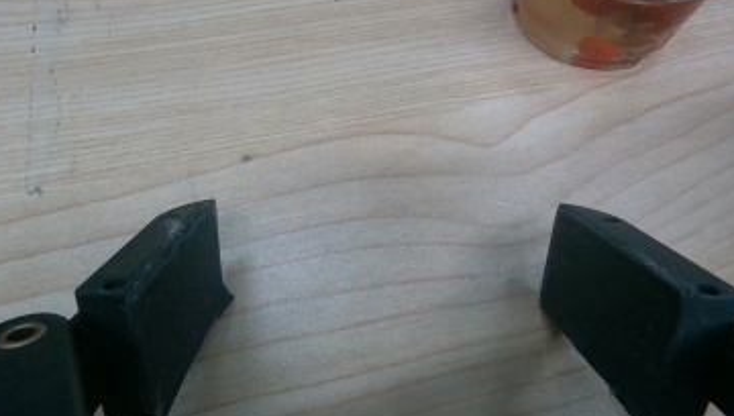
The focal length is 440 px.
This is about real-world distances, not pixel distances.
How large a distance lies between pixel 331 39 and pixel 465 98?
4.7 cm

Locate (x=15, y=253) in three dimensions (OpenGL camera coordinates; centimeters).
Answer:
(-8.8, -1.1, -10.5)

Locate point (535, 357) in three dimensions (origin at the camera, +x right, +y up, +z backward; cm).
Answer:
(3.7, -3.4, -10.0)

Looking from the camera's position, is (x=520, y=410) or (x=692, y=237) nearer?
(x=520, y=410)

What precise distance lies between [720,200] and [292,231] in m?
0.11

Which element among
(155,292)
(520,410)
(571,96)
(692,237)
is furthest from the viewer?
(571,96)

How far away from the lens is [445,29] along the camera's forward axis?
5.83 inches

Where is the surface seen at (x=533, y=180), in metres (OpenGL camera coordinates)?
(0.045, 0.007, -0.122)

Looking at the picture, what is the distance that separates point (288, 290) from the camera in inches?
4.12

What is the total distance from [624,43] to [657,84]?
0.061 feet

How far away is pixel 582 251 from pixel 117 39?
14.7 centimetres

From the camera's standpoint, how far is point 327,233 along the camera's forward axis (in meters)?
0.11

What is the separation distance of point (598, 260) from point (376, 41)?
0.323 feet

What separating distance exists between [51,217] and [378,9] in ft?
0.39

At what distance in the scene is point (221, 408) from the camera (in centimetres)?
9.2

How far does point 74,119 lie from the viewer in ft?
0.41

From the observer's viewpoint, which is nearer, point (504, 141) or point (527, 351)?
point (527, 351)

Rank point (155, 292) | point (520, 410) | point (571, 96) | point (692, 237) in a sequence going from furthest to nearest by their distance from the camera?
point (571, 96) → point (692, 237) → point (520, 410) → point (155, 292)

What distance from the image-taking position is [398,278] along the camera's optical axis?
4.22 inches

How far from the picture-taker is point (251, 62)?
138 mm

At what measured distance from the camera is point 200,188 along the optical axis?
116 mm

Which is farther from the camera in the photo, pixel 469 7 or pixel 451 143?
pixel 469 7

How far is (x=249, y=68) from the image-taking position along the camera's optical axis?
13.7 centimetres
